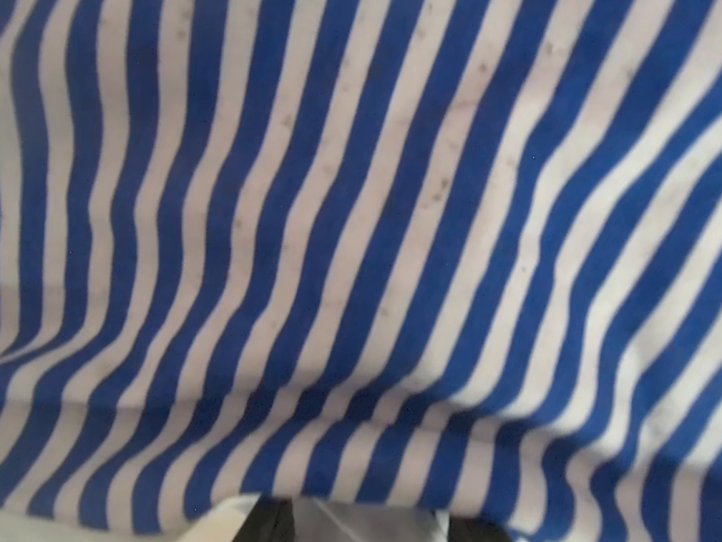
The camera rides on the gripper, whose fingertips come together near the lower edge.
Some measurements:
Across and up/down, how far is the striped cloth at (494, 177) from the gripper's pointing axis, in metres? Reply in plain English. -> The in-plane displacement from the gripper axis to the striped cloth at (494, 177) amounts to 0.021 metres to the right and 0.063 metres up.
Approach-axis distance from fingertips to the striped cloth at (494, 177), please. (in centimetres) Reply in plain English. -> The forward distance from the fingertips along the gripper's pointing direction to the striped cloth at (494, 177) is 1.1 centimetres.
